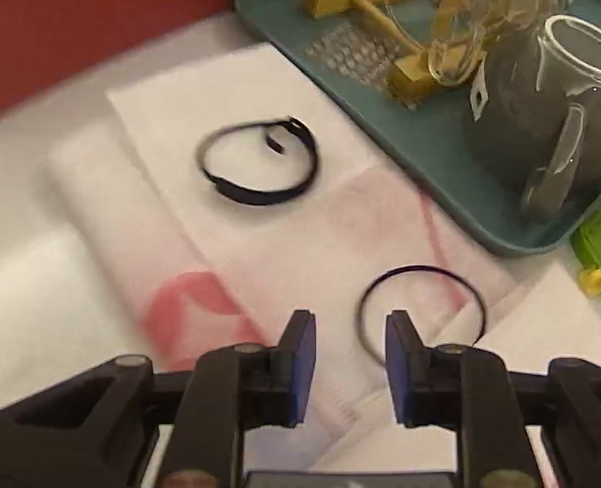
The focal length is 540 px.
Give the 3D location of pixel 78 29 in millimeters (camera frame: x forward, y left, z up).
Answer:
(260, 125, 115)

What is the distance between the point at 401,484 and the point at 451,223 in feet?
0.635

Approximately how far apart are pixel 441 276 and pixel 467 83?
0.474 ft

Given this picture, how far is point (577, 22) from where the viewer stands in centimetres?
23.2

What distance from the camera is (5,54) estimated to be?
23.7 cm

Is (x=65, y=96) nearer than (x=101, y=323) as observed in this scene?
No

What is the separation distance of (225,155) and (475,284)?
0.407 ft

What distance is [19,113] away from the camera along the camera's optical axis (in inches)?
10.32

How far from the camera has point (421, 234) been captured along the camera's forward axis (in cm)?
23.3

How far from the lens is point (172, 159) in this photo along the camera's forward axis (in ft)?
0.750

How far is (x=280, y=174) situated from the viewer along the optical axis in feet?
0.781

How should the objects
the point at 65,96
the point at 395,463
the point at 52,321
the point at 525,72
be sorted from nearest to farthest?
the point at 395,463 → the point at 52,321 → the point at 525,72 → the point at 65,96

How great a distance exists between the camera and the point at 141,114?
232 mm

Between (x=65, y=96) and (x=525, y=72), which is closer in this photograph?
(x=525, y=72)

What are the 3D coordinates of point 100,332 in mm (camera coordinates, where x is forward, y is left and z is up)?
(204, 81, -36)

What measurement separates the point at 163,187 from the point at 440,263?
0.404ft

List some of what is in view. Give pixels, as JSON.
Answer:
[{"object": "thin black band", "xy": [421, 304]}]

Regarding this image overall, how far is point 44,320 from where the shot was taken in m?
0.203
